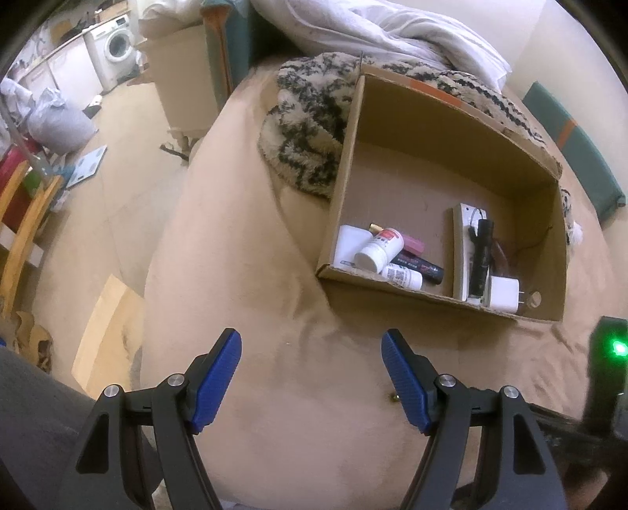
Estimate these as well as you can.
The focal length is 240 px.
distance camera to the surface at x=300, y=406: 0.189 m.
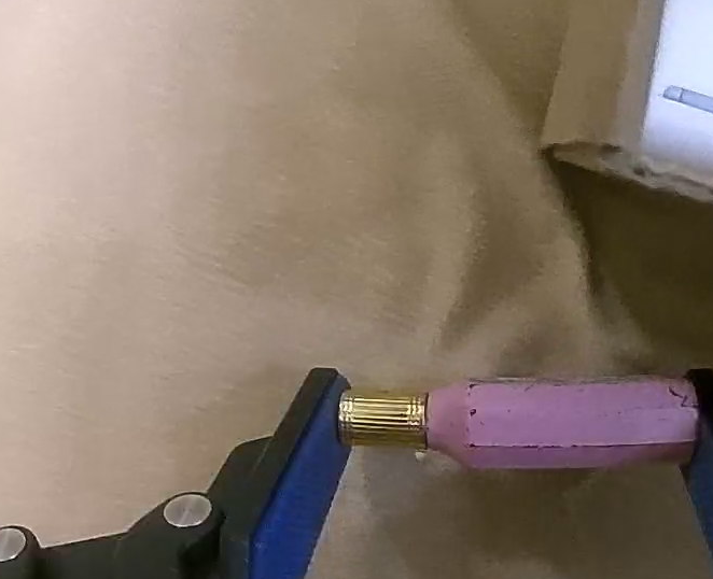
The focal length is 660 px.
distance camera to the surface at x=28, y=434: 0.154 m.
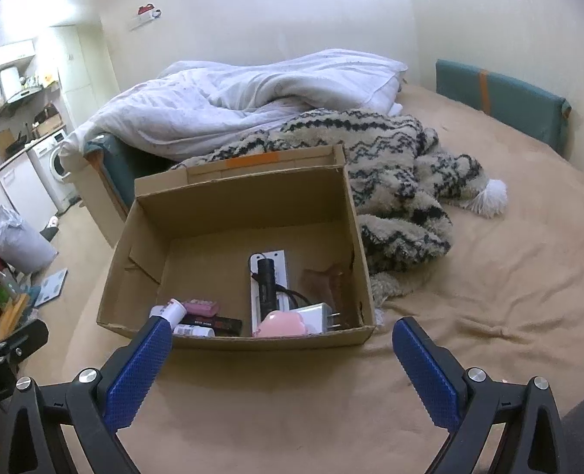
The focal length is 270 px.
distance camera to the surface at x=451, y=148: 0.610 m.
